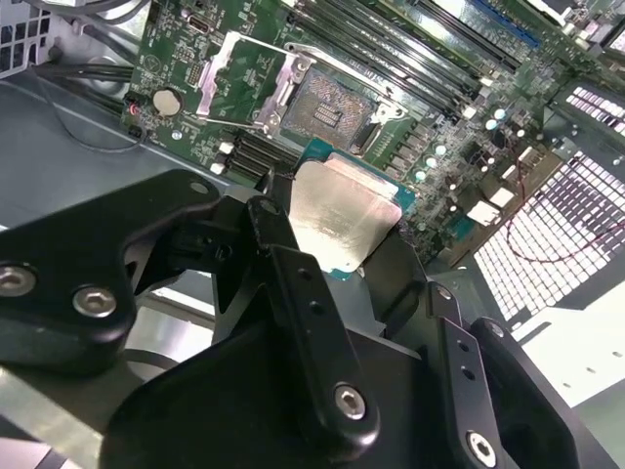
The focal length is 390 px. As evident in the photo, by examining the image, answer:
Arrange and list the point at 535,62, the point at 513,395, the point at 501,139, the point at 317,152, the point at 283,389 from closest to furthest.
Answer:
the point at 283,389 < the point at 513,395 < the point at 317,152 < the point at 535,62 < the point at 501,139

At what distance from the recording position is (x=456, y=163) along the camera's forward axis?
32.4 centimetres

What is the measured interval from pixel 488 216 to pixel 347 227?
216 millimetres

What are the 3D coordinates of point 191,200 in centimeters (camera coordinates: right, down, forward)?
(-2.9, -0.8, 9.5)

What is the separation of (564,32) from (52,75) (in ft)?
1.156

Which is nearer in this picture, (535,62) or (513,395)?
(513,395)

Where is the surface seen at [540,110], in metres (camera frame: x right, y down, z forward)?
(0.178, -0.094, 0.296)

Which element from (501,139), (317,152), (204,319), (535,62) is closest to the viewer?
(317,152)

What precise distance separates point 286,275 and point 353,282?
25.1 cm

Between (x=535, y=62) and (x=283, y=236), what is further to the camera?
(x=535, y=62)

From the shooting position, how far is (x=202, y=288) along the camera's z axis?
22.6 centimetres

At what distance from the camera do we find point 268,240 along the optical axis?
0.095 metres

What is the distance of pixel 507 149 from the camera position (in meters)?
0.313

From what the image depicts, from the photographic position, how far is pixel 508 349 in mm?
104

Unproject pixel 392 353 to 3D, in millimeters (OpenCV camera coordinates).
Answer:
(19, 28, 89)

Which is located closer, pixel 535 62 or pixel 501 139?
pixel 535 62

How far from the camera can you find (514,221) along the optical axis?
306mm

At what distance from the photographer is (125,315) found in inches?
2.37

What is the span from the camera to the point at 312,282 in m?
0.084

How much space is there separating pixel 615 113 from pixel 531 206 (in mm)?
79

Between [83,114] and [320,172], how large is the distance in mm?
258

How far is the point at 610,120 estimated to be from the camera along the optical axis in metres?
0.250

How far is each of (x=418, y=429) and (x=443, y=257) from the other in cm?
29.5
